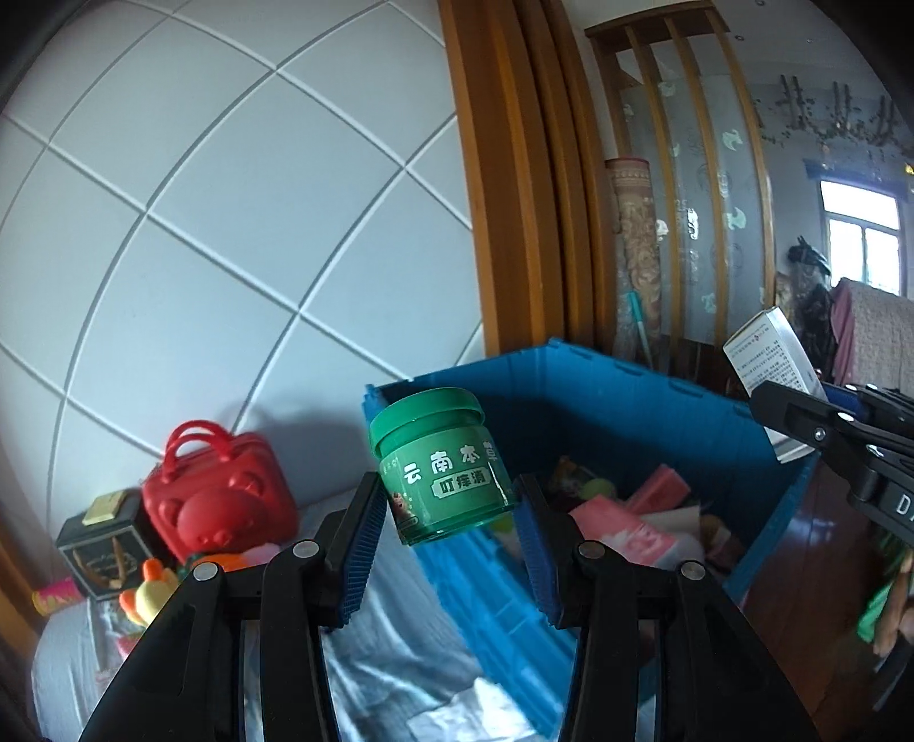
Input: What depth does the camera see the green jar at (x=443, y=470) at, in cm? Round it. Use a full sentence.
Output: Along the camera's viewing axis, the green jar at (x=443, y=470) is 10 centimeters out.
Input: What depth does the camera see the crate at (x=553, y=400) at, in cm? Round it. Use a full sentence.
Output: Along the camera's viewing axis, the crate at (x=553, y=400) is 72 centimeters out.
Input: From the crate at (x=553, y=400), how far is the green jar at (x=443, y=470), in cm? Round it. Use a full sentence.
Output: The crate at (x=553, y=400) and the green jar at (x=443, y=470) are 66 centimeters apart.
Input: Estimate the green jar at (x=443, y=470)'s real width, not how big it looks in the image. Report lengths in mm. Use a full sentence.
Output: In reality, the green jar at (x=443, y=470) is 34 millimeters wide.
